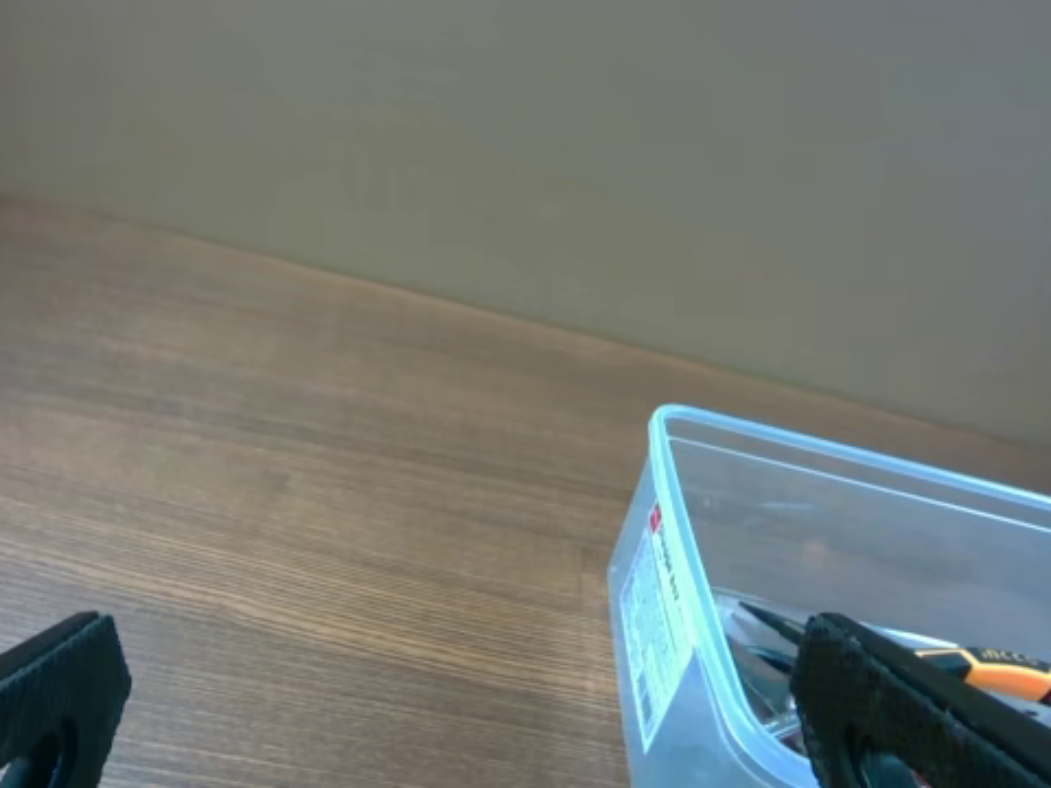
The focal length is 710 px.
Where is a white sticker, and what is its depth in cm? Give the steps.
Location: (662, 638)
Endpoints: (650, 518), (665, 714)
Size in the image = √((665 - 650)² + (714 - 518)²) = 197 px
Physical size ≈ 7.5 cm
Distance from the camera = focal length · physical size / size in the image = 710 · 7.5 / 197 = 27.0 cm
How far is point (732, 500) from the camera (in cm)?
34.6
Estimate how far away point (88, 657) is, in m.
0.087
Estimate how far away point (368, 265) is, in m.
0.615
